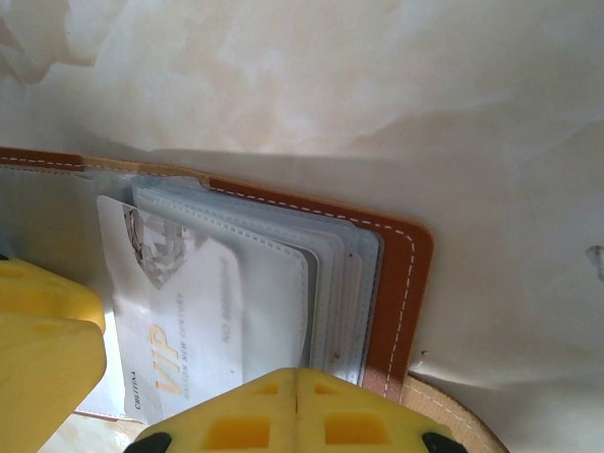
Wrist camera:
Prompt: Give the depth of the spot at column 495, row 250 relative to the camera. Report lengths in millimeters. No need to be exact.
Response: 83

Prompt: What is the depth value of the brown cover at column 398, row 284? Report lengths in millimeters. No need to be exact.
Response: 88

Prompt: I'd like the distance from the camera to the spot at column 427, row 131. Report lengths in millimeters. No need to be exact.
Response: 81

